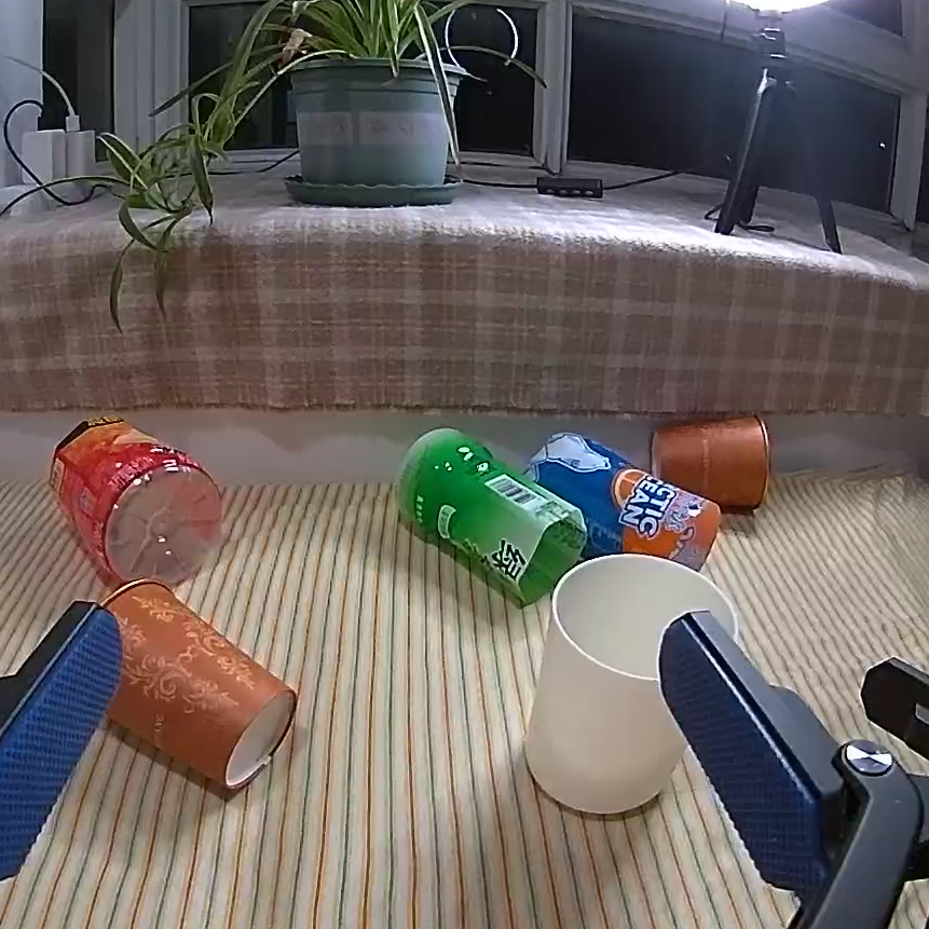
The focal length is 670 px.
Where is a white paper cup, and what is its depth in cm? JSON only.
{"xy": [606, 745], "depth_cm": 22.1}
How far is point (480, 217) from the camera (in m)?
0.464
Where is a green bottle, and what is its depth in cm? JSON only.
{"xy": [504, 526], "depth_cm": 37.1}
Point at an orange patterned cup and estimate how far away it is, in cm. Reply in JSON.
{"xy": [193, 696], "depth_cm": 24.5}
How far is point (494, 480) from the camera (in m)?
0.393
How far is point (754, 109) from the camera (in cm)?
46.3
